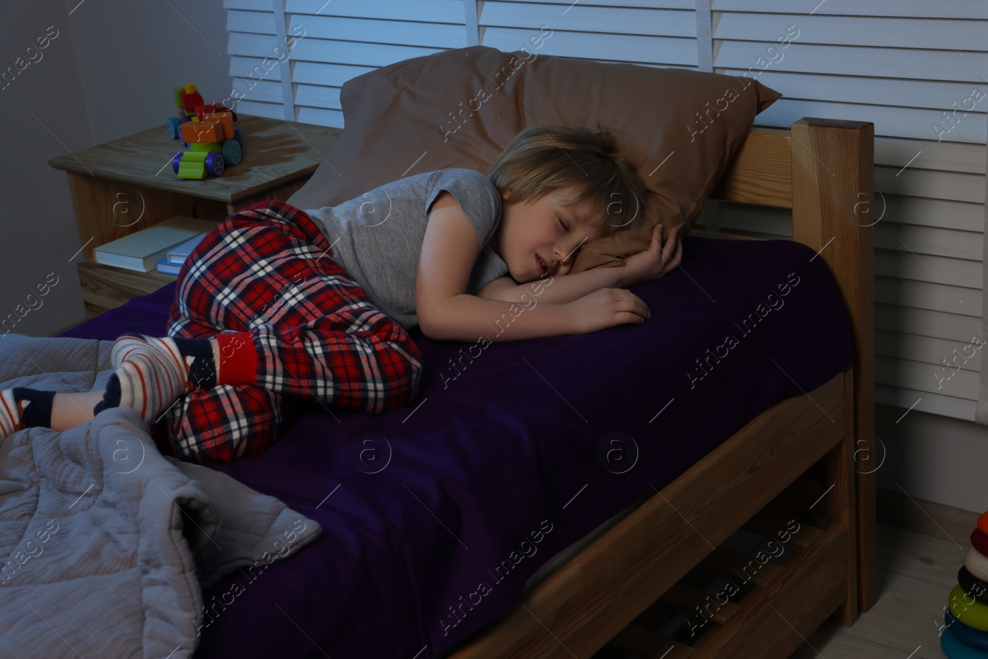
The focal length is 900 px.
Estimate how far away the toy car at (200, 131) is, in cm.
188.2
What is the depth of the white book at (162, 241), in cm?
193.0
